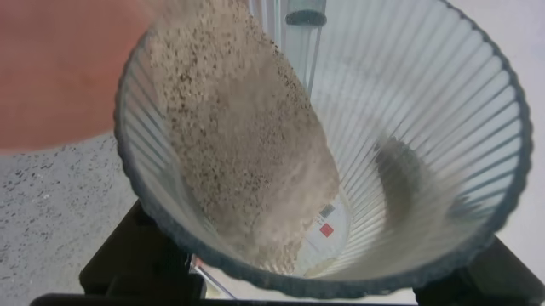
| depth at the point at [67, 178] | 9 in |
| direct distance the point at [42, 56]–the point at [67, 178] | 6 in |
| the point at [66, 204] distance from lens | 9 in |
